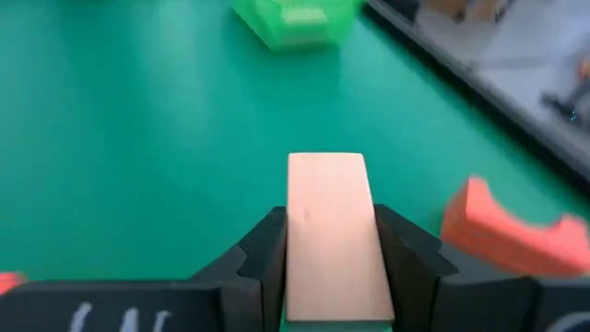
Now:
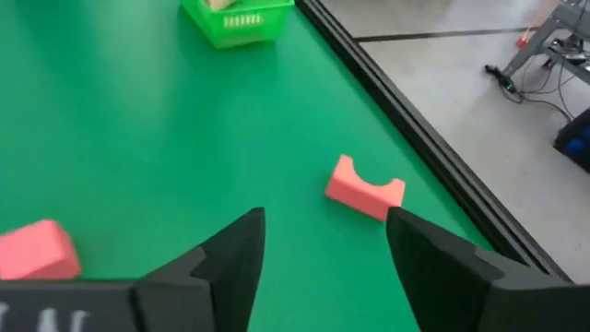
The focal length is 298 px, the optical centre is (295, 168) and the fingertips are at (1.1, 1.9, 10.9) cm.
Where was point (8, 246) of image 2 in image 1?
out of view
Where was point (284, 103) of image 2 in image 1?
[359, 113]
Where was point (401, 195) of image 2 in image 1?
[581, 246]
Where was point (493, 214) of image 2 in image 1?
out of view
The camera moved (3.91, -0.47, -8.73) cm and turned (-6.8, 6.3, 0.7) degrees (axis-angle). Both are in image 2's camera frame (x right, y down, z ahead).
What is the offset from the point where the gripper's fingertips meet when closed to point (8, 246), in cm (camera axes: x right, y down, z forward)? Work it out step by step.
In image 1: out of view, so can't triangulate
Depth by eye ≈ 17.2 cm
Right of the camera ≈ -16.8 cm
Down from the camera ≈ 4.6 cm
From the fingertips = (right, down, depth) - fingertips = (-16.8, 4.6, 17.2) - (1.1, 1.9, 10.9) = (-17.9, 2.7, 6.3) cm
Between the fingers? no
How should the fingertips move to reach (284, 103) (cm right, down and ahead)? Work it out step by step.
In image 1: (359, 113)
Lens distortion: small
Corrected for the turn = (359, 113) rotated by (6.8, -6.3, -0.7) degrees = (326, 76)
Shift in x = 326 - 284 = 42 px
Pixels from centre = 326 - 295 = 31 px
Depth = (focal length · move right - pixels from centre · move ahead) / shift = (298 · 3.91 - 31 · (-8.73)) / 42 = (1165.18 - (-270.63)) / 42 = 1435.81 / 42 = 34.2 cm
Right of the camera = (x - centre x) · depth / focal length = (284 - 295) · 34.2 / 298 = -1.3 cm
Down from the camera = (y - centre y) · depth / focal length = (103 - 168) · 34.2 / 298 = -7.5 cm
From the fingertips = (right, down, depth) - fingertips = (-1.3, -7.5, 34.2) - (1.1, 1.9, 10.9) = (-2.4, -9.4, 23.3) cm
Between the fingers? no
